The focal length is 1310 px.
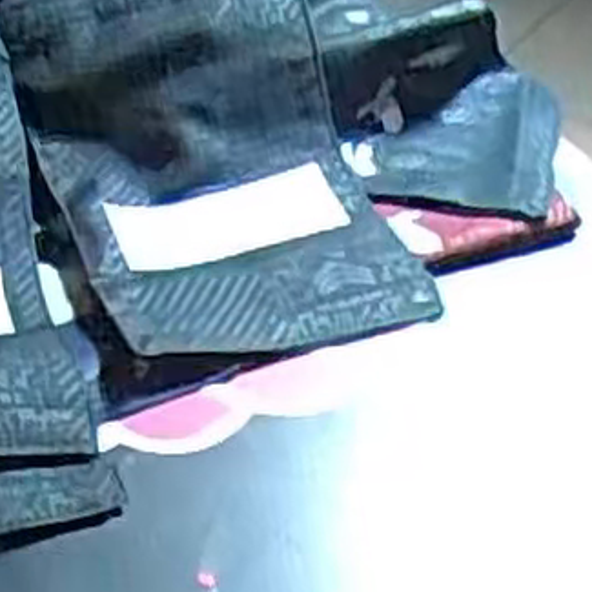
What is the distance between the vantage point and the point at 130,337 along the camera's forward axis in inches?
20.20

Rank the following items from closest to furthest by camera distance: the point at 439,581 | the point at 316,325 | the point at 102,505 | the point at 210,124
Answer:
the point at 102,505, the point at 316,325, the point at 210,124, the point at 439,581

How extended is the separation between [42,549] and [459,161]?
290 mm

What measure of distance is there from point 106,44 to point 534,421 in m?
1.00

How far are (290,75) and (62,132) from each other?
0.349 ft

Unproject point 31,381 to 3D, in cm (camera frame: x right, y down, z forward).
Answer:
(-9.8, 3.2, 48.1)

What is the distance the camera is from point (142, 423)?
19.44 inches

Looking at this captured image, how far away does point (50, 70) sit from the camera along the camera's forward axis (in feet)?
1.93

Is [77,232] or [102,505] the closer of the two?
[102,505]

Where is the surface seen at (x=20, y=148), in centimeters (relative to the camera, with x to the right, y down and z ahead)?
(-11.8, -6.4, 55.8)

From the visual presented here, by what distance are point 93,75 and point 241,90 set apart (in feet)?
0.22

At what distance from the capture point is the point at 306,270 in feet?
1.82

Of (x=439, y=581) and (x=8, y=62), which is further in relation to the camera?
(x=439, y=581)

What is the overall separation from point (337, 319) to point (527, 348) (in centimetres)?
96.6

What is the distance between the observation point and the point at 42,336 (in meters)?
0.51

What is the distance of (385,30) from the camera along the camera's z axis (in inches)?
24.37

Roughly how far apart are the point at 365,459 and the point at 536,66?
694 millimetres

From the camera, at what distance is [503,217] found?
1.941 feet

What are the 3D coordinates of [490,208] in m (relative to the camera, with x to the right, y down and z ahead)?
(0.086, -0.039, 0.598)

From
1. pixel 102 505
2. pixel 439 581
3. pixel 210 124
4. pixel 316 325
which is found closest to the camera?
pixel 102 505

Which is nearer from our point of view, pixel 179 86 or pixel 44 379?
pixel 44 379

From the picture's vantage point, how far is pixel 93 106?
58.9cm

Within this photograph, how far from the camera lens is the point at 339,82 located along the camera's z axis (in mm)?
635
